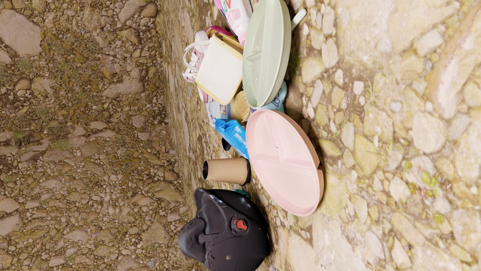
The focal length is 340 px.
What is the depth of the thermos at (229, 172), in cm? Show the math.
Edge pixels: (202, 171), (251, 171)
True size parallel to the image plane ≈ 14.9 cm
Size in pixels = 251 − 202 = 49 px
Depth = focal length × true size ÷ size in pixels = 340 × 14.9 ÷ 49 = 103.4 cm
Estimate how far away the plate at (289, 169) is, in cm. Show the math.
Edge pixels: (255, 110), (313, 211)
True size parallel to the image plane ≈ 23.3 cm
Size in pixels = √((313 − 255)² + (211 − 110)²) = 116 px
Depth = focal length × true size ÷ size in pixels = 340 × 23.3 ÷ 116 = 68.3 cm
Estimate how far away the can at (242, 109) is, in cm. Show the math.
Edge pixels: (236, 95), (246, 121)
True size parallel to the image plane ≈ 7.3 cm
Size in pixels = √((246 − 236)² + (121 − 95)²) = 28 px
Depth = focal length × true size ÷ size in pixels = 340 × 7.3 ÷ 28 = 88.6 cm
